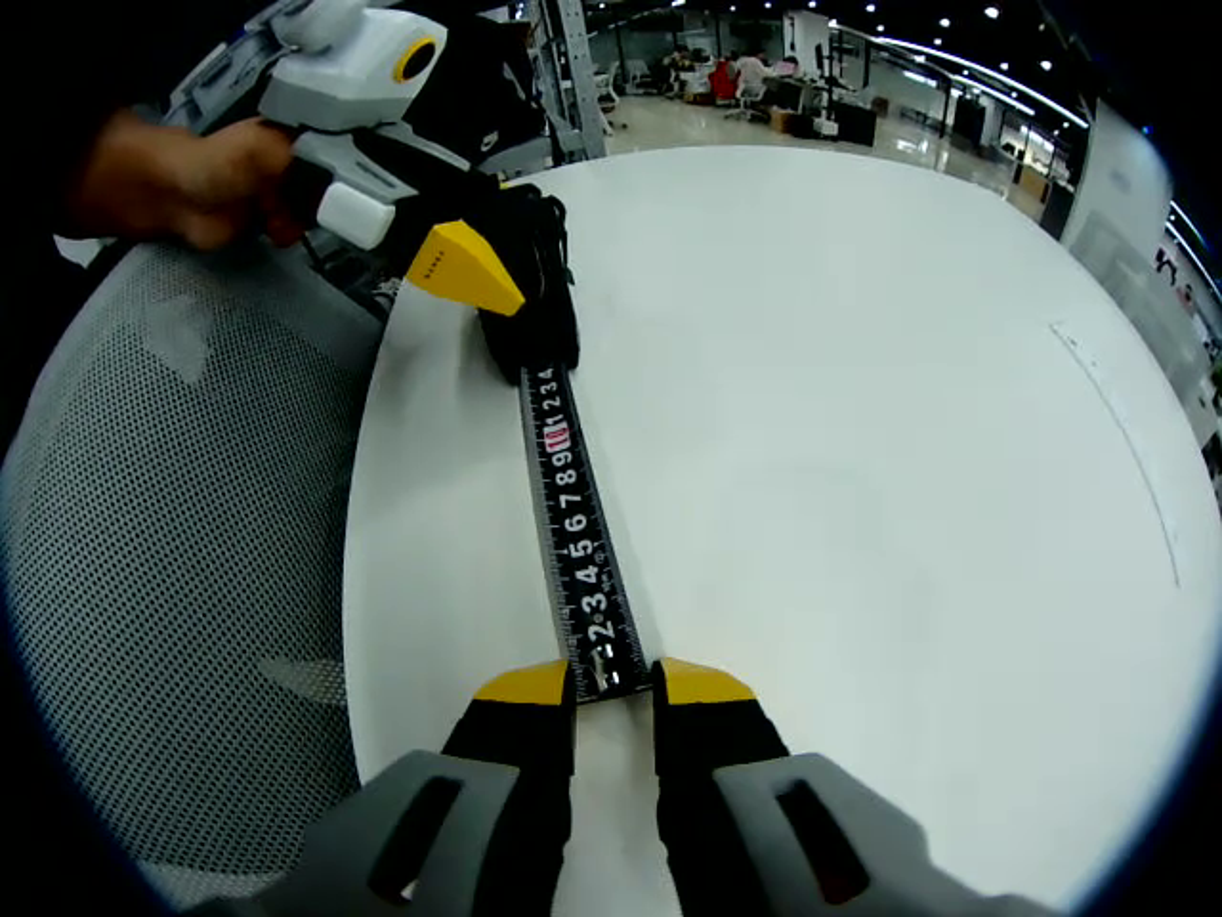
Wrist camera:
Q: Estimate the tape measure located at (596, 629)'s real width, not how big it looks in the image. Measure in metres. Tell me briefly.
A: The physical width of the tape measure located at (596, 629) comes out to 0.025 m.
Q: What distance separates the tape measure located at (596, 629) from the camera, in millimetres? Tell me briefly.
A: The depth of the tape measure located at (596, 629) is 121 mm.
